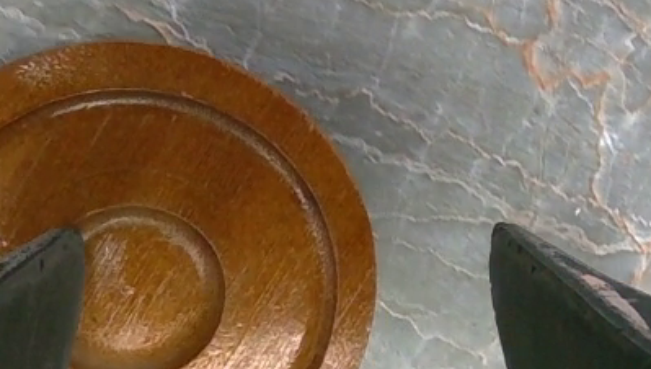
| the surface at (384, 90) camera distance (meters) | 0.165 |
| the surface at (358, 41) z distance from camera (meters) | 0.161 |
| the surface at (415, 137) depth (from camera) (meters) | 0.170 |
| the surface at (607, 88) z distance from camera (meters) | 0.180 |
| camera depth of the surface at (212, 87) (meters) | 0.144 |
| less depth (the surface at (566, 134) vs the surface at (82, 324)) | surface at (82, 324) |
